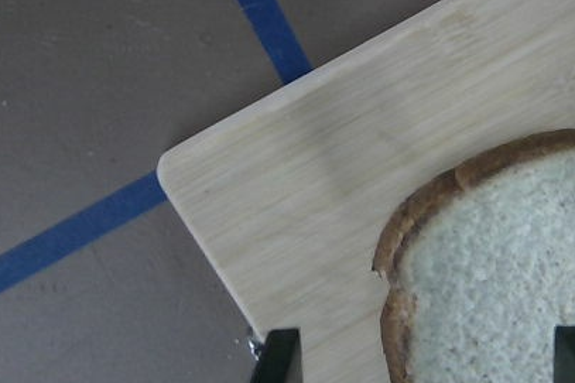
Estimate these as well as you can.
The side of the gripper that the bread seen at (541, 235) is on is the right.
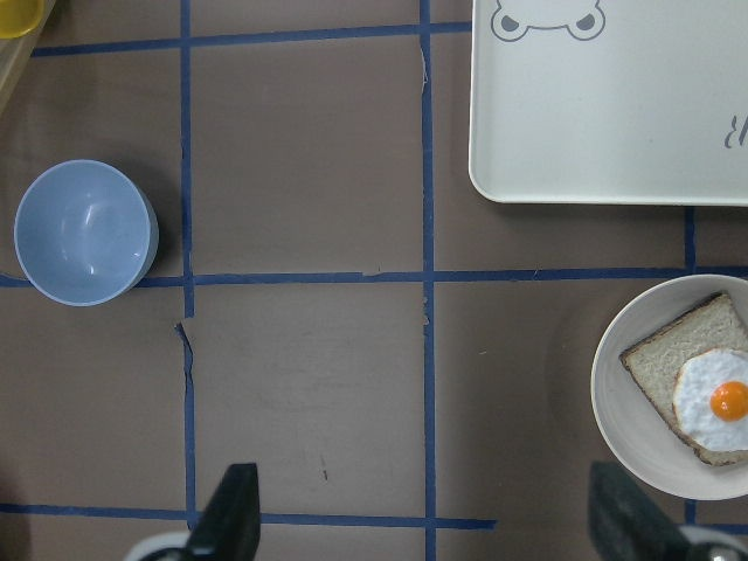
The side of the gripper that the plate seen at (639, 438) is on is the right.
